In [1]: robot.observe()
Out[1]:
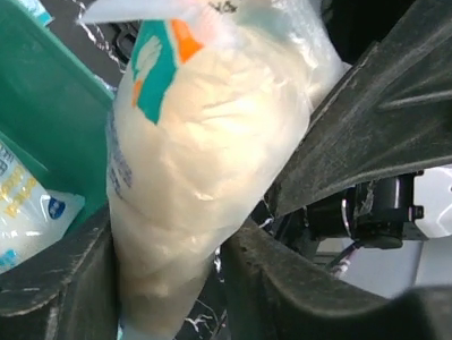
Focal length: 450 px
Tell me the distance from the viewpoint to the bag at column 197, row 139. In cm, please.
8.3
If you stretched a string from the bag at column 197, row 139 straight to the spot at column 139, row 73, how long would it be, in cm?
1.7
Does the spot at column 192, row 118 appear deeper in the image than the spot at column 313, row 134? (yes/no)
No.
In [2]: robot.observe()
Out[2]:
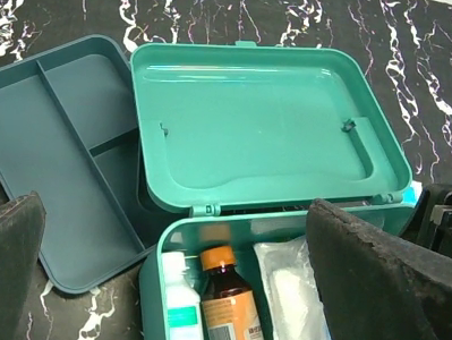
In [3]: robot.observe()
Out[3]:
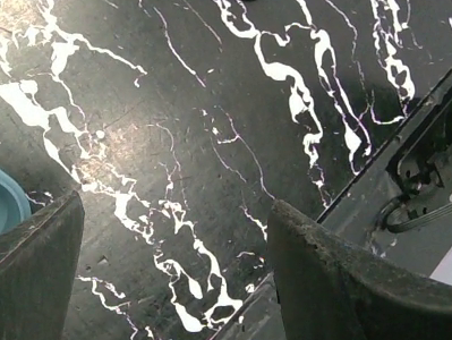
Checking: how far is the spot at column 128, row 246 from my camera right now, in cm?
24.4
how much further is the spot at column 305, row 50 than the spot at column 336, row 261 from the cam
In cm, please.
21.7
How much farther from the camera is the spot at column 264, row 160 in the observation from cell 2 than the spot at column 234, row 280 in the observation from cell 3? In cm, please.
7.5
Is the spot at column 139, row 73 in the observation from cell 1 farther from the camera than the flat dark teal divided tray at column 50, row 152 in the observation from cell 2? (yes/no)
No.
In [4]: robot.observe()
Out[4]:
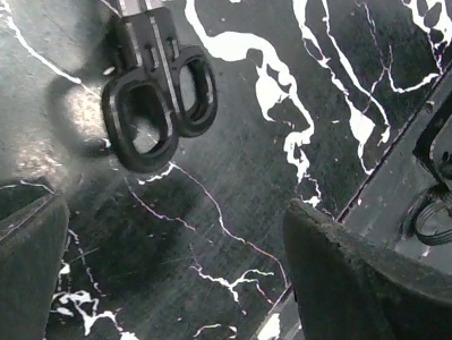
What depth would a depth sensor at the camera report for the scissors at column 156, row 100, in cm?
15.3
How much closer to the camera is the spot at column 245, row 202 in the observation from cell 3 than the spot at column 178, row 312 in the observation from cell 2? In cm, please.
5.6
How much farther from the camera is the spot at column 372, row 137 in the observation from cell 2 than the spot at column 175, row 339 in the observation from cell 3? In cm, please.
13.3
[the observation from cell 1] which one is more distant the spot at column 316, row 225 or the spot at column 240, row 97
spot at column 316, row 225
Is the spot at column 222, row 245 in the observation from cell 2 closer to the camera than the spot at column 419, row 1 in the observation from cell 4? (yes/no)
No.
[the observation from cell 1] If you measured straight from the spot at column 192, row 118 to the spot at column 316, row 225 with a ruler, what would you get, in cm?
50.0
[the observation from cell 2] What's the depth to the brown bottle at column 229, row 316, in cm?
35.8
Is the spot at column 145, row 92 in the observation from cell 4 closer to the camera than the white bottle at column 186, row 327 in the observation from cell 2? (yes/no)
Yes.
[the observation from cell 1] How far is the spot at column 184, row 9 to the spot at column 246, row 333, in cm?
6.5
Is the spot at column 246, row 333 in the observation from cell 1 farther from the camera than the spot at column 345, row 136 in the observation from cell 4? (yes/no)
No.
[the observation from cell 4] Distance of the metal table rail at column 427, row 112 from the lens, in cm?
26.2
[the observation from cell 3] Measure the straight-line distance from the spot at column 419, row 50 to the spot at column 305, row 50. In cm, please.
13.2
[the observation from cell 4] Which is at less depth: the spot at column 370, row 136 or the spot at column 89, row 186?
spot at column 89, row 186
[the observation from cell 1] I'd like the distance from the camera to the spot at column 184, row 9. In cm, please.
8.2
